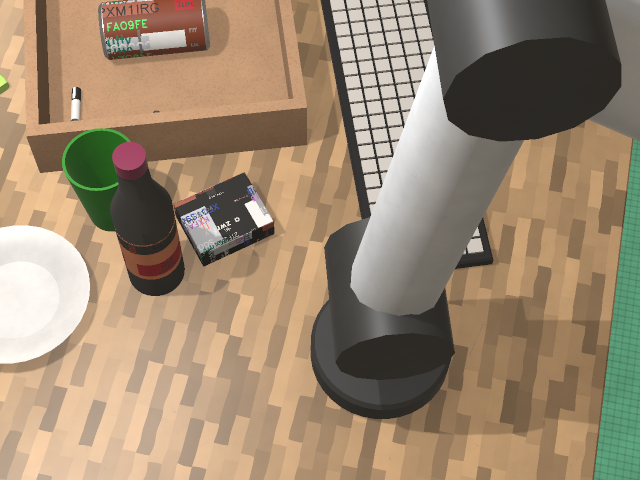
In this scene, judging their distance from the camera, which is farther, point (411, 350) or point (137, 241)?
point (137, 241)

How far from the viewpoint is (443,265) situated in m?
0.970

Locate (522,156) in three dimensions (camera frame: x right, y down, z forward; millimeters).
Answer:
(229, -94, 1349)

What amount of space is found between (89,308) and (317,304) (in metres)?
0.240

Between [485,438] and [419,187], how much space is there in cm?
40.4

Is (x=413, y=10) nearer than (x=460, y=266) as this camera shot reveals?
No

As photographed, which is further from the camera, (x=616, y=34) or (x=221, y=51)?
(x=221, y=51)

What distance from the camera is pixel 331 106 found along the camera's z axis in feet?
4.521

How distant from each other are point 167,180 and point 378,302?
15.07 inches

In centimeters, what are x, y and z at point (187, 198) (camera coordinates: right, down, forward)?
(-14.3, -4.5, 128.5)

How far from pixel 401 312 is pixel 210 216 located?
0.312m

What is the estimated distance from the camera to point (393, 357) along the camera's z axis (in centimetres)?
108.7

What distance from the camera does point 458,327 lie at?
4.099 ft

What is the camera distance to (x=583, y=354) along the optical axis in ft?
4.058

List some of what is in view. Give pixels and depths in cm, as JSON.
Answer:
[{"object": "battery", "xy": [75, 104], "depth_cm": 135.8}, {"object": "cup", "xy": [94, 172], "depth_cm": 128.1}]

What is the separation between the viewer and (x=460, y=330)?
1.248 metres

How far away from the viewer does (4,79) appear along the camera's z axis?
4.505ft

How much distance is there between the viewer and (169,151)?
1327 millimetres
